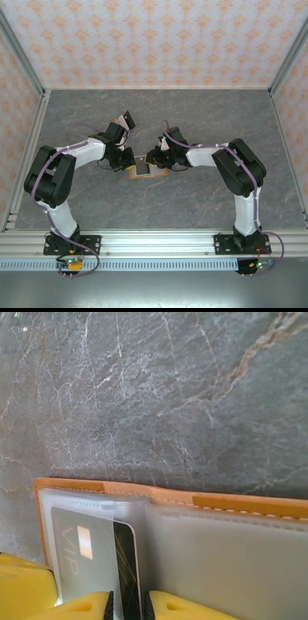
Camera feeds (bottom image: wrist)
Q: Does the whitish-silver card located at (84, 548) appear on the left or right relative to the tool tip?
A: Looks like left.
Q: What's the depth of the black card located at (127, 564) in this frame? Give it in m. Roughly is fine.
A: The camera is 0.09 meters from the black card located at (127, 564).
Q: How far is the whitish-silver card located at (84, 548) in front of your fingers, counting only the gripper's forward direction? Give it in m. Roughly is fine.
A: Approximately 0.02 meters.
Q: Going by the picture from the wrist, should the gripper shift up or shift down to point at the black card located at (127, 564)?
A: Go up to aim at the black card located at (127, 564).
